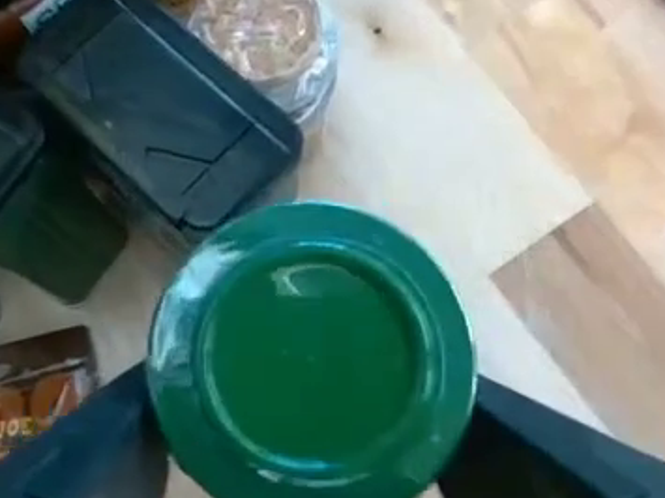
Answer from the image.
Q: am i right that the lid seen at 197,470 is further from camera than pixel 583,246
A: No
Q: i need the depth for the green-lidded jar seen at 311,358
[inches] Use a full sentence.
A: The depth of the green-lidded jar seen at 311,358 is 3.2 in.
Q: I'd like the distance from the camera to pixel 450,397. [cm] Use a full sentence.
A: The distance between the lens and pixel 450,397 is 8.1 cm.
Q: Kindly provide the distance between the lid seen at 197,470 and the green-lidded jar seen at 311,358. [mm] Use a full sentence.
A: Measured in 3D, the distance from the lid seen at 197,470 to the green-lidded jar seen at 311,358 is 21 mm.
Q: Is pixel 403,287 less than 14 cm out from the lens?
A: Yes
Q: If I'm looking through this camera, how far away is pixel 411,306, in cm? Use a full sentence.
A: Pixel 411,306 has a depth from the camera of 8.2 cm.
